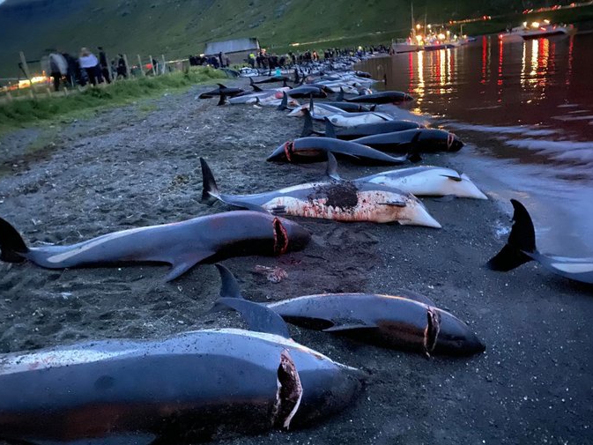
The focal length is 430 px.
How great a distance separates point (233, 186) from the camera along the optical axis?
7.34m

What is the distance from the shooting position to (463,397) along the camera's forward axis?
3035mm

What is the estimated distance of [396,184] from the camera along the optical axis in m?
7.05

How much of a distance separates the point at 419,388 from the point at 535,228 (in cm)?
377

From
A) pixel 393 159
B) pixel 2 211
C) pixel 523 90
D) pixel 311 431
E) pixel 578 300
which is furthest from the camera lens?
pixel 523 90

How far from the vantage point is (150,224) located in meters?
5.74

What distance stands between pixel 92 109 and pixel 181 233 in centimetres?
1519

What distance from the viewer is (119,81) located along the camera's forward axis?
22936 millimetres

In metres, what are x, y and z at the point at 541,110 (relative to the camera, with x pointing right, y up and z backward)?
(7.26, 3.32, -12.62)

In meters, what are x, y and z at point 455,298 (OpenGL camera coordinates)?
(1.60, -0.76, -4.27)

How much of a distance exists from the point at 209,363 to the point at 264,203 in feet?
12.2

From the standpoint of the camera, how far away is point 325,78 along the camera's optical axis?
30695 millimetres

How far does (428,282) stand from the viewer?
15.1 ft

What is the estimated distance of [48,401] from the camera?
238 cm

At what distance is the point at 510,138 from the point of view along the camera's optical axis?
10.1 m

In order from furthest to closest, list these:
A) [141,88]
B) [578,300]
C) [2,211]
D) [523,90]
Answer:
[141,88] > [523,90] > [2,211] > [578,300]

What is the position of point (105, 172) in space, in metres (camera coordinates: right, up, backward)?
(-3.76, 0.99, -8.40)

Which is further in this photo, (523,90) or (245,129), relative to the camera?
(523,90)

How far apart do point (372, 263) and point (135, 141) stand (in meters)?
8.52

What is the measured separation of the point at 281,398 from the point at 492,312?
7.96ft

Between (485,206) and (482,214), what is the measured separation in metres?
0.35

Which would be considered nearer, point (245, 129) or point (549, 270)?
point (549, 270)

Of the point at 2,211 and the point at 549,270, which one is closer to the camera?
the point at 549,270
